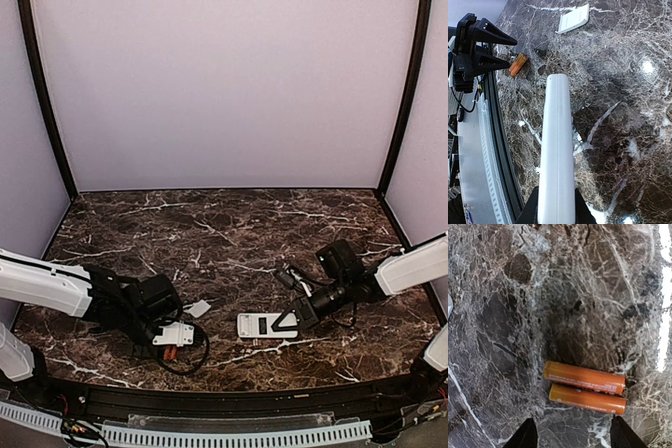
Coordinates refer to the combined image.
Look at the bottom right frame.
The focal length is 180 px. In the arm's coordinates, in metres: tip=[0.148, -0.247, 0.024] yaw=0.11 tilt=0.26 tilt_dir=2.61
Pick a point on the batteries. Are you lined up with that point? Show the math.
Batteries: at (584, 377)
Where the gripper would land: (578, 410)
Gap right in the image ≈ 0.004 m
Gap up in the image ≈ 0.031 m
Image right, in the arm's axes = (cos(yaw), sin(yaw)) = (cos(0.11), sin(0.11)) = (0.994, 0.110)
Image up, in the arm's axes = (-sin(yaw), cos(yaw)) = (-0.110, 0.994)
Move = gap right × image right + gap up × image up = 0.004 × (0.994, 0.110) + 0.031 × (-0.110, 0.994) = (0.001, 0.031) m
New position = tip + move = (0.148, -0.247) + (0.001, 0.031) = (0.149, -0.216) m
Length of the move = √(0.001² + 0.031²) = 0.031 m
Lined up (within 0.02 m)? 0.031 ≥ 0.02, so no
